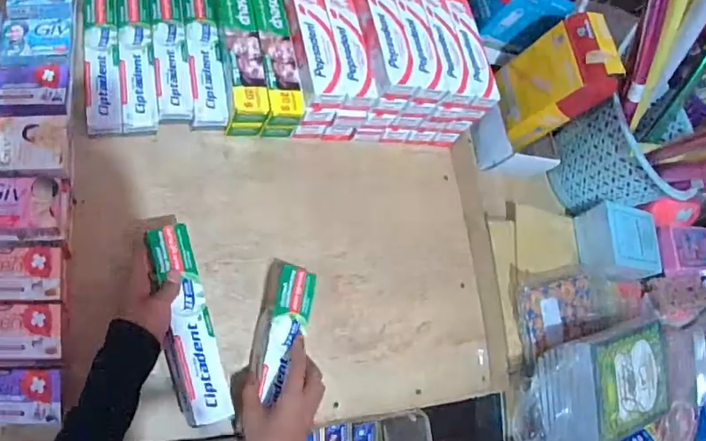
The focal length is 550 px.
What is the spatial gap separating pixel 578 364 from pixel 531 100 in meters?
0.373

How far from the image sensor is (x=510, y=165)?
2.735 ft

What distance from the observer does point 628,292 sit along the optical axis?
0.884 metres

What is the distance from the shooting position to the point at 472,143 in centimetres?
86.9

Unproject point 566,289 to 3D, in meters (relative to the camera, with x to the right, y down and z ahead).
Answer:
(0.343, 0.102, 0.812)

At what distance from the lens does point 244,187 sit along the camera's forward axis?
0.698 meters

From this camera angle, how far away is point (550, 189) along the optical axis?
92.3 cm

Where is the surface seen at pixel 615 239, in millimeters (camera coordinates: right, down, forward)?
(438, 25, 823)

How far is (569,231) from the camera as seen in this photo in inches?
34.97

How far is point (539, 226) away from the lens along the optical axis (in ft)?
2.805

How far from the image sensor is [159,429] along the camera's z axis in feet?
1.845

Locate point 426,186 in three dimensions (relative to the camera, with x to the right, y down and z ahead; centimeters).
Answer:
(11.1, -5.0, 81.4)

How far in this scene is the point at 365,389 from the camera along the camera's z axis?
0.688 metres
